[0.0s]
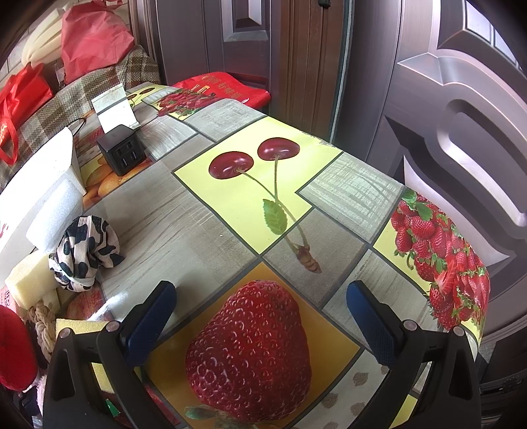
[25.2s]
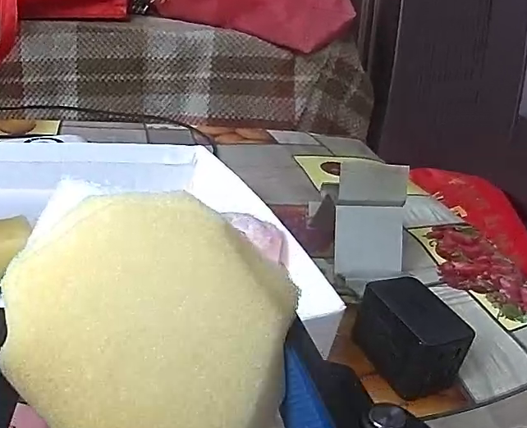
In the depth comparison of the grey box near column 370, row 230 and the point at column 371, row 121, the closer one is the grey box near column 370, row 230.
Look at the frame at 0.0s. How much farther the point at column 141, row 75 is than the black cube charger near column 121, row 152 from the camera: 281 mm.
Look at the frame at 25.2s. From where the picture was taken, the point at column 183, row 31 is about 684 mm away.
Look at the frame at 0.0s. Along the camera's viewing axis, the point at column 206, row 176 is 162 mm out.
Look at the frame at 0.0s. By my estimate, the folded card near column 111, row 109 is 209 mm from the camera.
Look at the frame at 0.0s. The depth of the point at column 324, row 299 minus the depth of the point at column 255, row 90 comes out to -395 mm.
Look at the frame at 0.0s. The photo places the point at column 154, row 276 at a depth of 113 mm.
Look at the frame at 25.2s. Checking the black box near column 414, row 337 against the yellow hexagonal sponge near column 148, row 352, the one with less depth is the yellow hexagonal sponge.
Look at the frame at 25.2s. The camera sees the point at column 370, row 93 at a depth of 756 mm.
